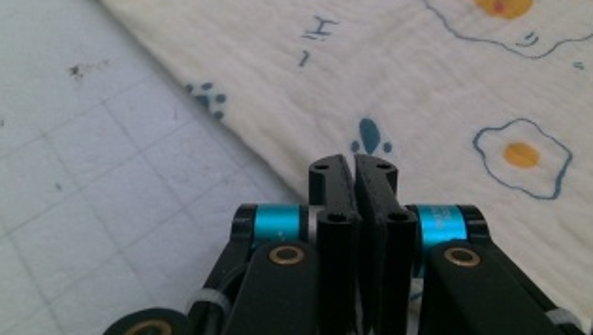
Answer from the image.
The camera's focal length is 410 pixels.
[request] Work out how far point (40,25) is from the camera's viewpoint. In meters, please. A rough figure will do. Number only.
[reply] 0.15
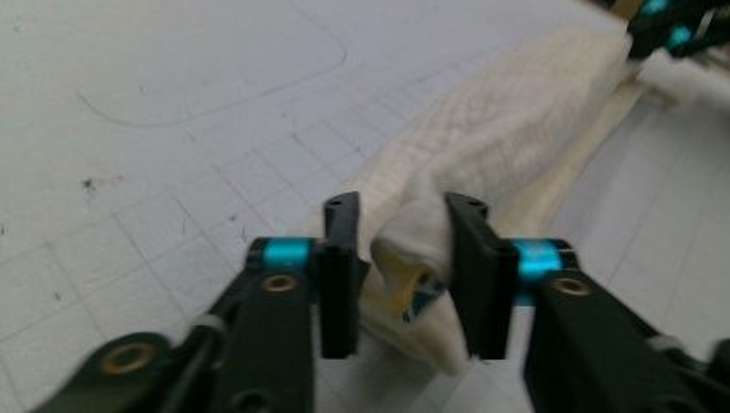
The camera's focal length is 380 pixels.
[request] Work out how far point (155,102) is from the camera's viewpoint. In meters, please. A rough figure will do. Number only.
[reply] 0.17
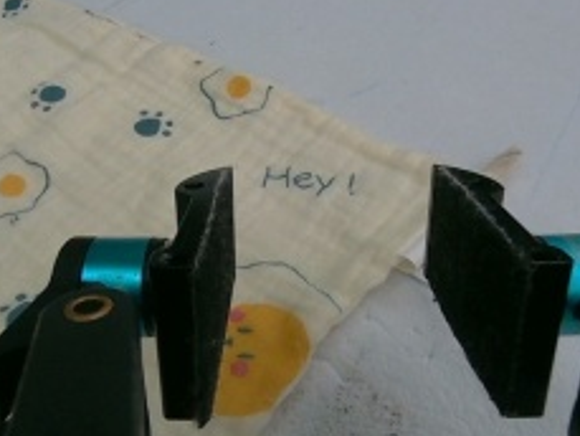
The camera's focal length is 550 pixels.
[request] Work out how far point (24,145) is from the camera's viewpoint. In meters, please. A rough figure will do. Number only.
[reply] 0.21
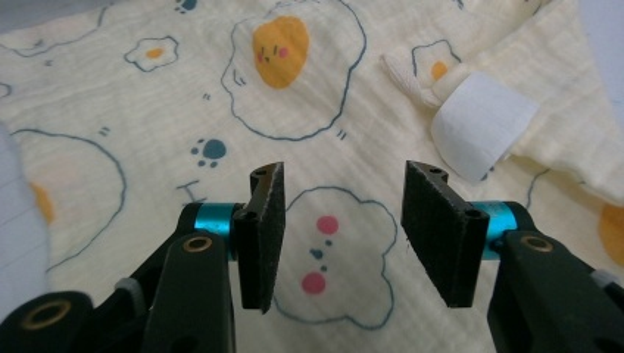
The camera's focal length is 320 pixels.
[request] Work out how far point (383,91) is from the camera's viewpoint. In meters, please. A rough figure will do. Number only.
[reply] 0.16
